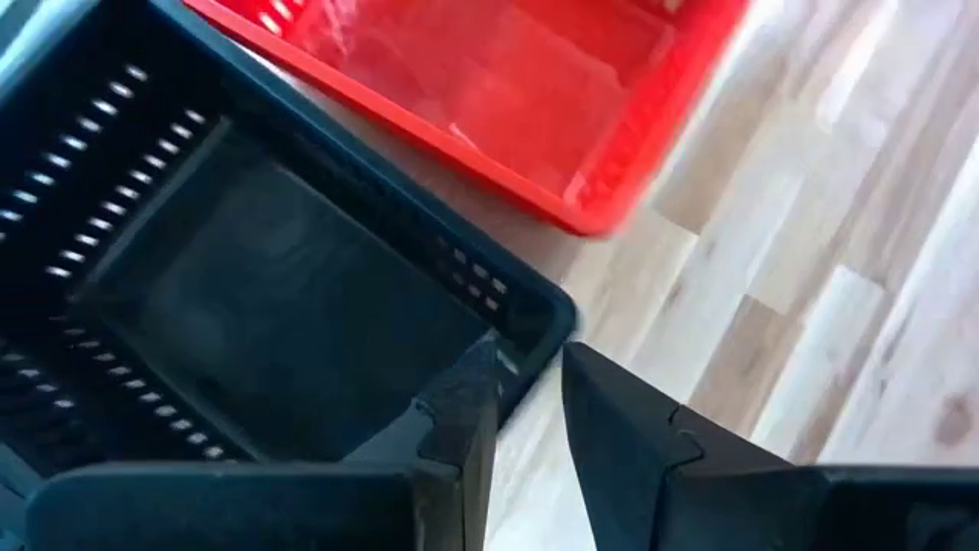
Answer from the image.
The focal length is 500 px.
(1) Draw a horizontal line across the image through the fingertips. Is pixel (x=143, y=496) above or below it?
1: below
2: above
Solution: 1
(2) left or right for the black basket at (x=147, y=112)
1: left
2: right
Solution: 1
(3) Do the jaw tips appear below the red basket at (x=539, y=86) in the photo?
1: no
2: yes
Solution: 2
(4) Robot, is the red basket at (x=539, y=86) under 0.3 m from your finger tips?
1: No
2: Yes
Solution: 2
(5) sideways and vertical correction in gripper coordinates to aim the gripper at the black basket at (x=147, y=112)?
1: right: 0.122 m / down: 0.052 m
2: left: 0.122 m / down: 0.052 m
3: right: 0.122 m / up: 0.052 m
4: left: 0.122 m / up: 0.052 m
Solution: 4
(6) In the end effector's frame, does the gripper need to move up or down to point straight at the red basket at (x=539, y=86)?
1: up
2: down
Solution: 1
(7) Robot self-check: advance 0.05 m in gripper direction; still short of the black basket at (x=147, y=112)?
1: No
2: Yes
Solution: 2
